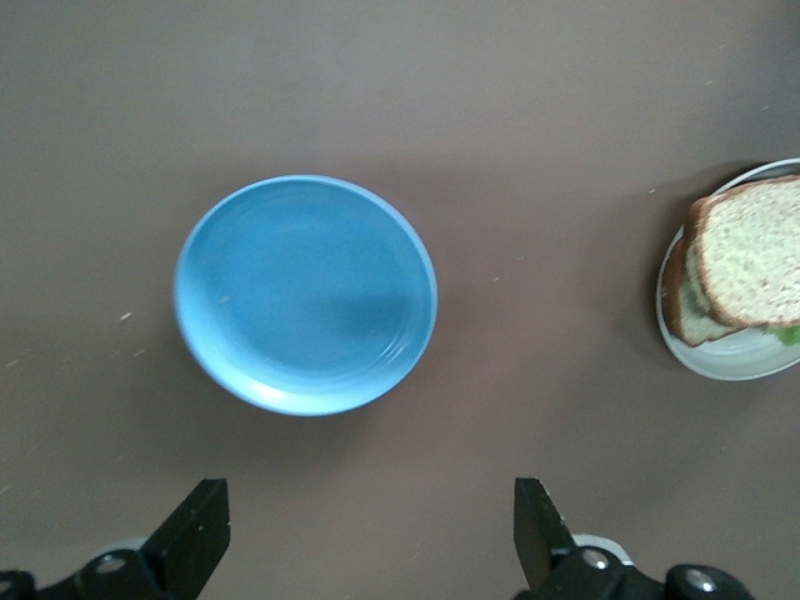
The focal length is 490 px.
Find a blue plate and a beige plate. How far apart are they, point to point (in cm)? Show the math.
Blue plate: pixel (306, 294), depth ≈ 39.3 cm
Beige plate: pixel (736, 364), depth ≈ 44.6 cm
Offset in the image plane ≈ 39.3 cm
Depth offset = 44.6 − 39.3 = 5.3 cm
Distance = √(offset in the image plane² + depth offset²) = √(39.3² + 5.3²) = 39.7 cm
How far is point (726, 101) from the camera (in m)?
0.377
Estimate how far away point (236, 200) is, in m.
0.347
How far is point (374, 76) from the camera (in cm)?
34.6
